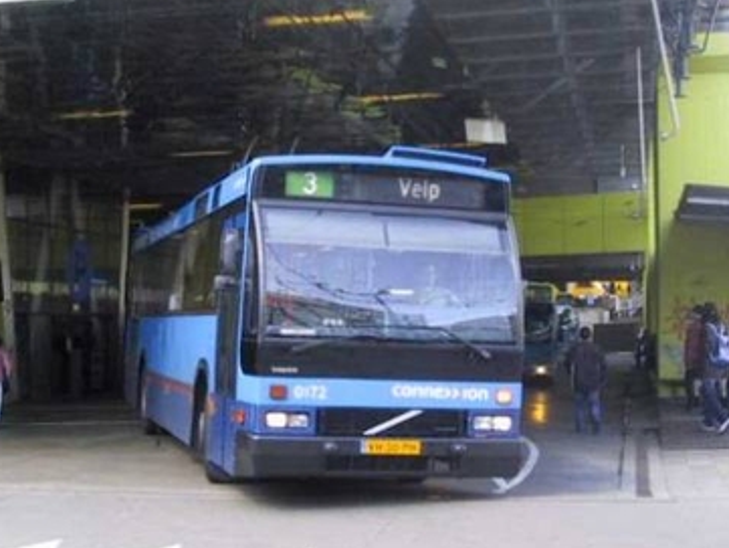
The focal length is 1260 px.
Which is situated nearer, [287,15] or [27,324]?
[287,15]

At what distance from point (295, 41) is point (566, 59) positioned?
158 inches

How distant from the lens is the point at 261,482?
1376 centimetres

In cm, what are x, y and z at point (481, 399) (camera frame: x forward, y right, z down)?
(1171, 109, 116)

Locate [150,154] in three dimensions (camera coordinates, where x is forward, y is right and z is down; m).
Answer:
(28.64, -4.83, -2.68)

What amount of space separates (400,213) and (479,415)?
2022 millimetres

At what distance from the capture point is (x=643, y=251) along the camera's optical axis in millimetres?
44040

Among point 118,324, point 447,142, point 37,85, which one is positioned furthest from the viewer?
point 118,324

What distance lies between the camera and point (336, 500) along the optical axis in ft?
41.3

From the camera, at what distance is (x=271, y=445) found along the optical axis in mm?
11186

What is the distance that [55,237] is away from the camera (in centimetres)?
3059

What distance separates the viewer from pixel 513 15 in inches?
638

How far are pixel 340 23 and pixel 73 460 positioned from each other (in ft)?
23.3

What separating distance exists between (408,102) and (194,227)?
9243 mm

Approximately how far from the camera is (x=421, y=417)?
37.8 ft

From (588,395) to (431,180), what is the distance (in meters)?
8.49

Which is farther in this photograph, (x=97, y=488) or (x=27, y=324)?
(x=27, y=324)

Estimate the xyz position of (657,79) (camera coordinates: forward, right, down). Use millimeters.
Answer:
(21744, 5000, -3305)

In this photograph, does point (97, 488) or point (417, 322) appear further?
point (97, 488)

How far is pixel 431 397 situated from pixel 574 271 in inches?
1646

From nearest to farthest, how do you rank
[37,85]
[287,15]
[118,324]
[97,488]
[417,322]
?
[417,322]
[97,488]
[287,15]
[37,85]
[118,324]

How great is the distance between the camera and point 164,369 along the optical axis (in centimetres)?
1685

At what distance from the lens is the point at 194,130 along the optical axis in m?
25.8
